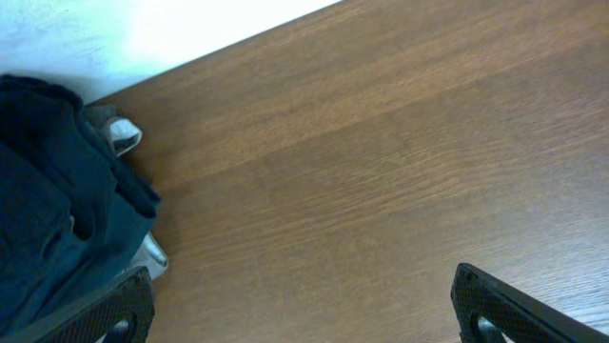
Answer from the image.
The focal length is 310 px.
**How far sideways must you move the gripper to be aligned with the grey garment at pixel x=117, y=131?
(A) right by 22.3 centimetres (B) left by 22.3 centimetres**
(B)

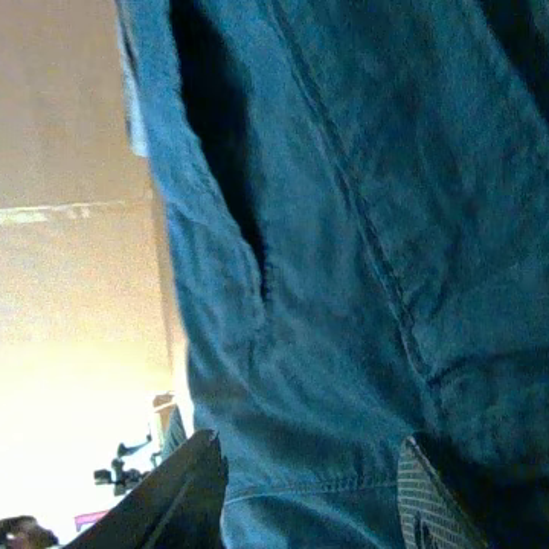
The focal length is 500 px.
**How far sideways must you move the gripper to be aligned with the navy garment at pixel x=432, y=288?
(A) left by 2.4 centimetres (B) right by 2.4 centimetres**
(B)

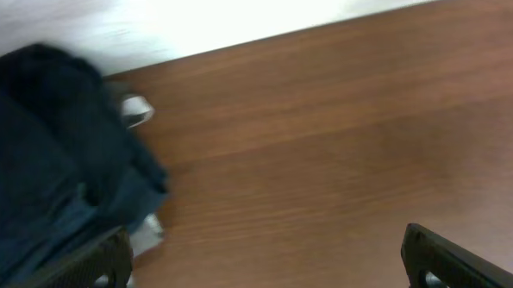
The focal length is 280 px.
**How far sideways must you move the gripper to be aligned with the navy cloth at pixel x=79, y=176?
(A) left by 21.1 centimetres (B) right by 21.1 centimetres**
(A)

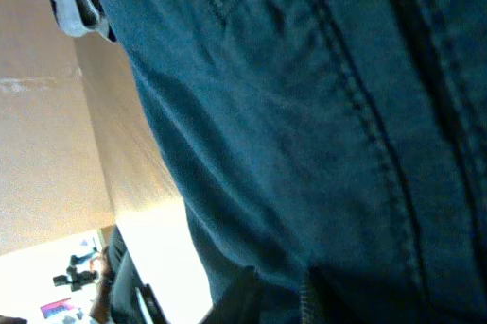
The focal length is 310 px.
**How far sideways must you move the gripper to be aligned with the navy garment at pixel x=369, y=122?
(A) left by 2.0 centimetres (B) right by 2.0 centimetres**
(B)

